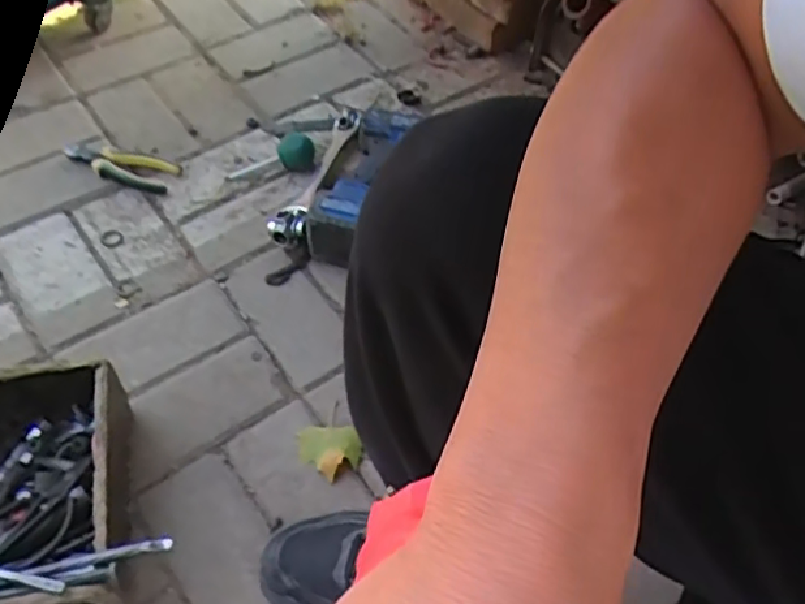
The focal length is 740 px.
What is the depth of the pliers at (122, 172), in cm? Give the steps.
Opposite edges: (70, 146), (178, 175)
Physical size parallel to the image plane ≈ 14.5 cm
Size in pixels = √((178 − 70)² + (175 − 146)²) = 112 px
Distance from the camera = focal length × physical size ÷ size in pixels = 740 × 14.5 ÷ 112 = 95.8 cm
